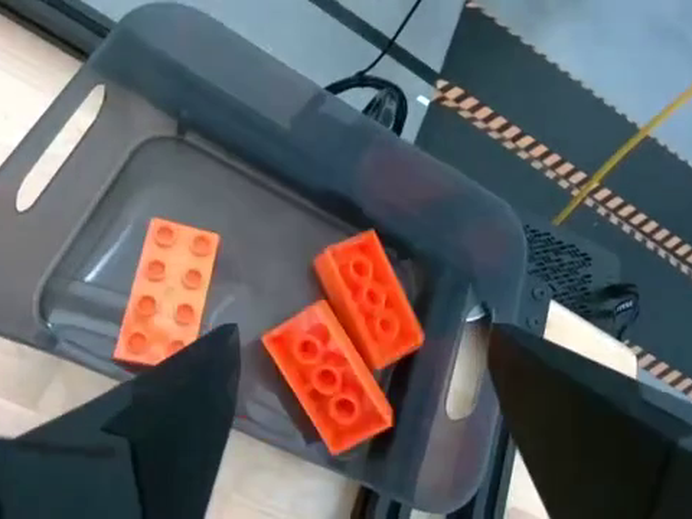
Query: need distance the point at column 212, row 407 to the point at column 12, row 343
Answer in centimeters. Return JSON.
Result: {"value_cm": 15.6}
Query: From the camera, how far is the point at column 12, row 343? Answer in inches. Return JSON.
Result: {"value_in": 7.4}
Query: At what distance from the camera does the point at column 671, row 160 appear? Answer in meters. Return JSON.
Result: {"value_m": 2.211}
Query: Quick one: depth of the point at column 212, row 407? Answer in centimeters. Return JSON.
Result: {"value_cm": 8.4}
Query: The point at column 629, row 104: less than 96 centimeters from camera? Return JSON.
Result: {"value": false}
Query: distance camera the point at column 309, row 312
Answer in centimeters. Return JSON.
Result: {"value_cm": 20.5}
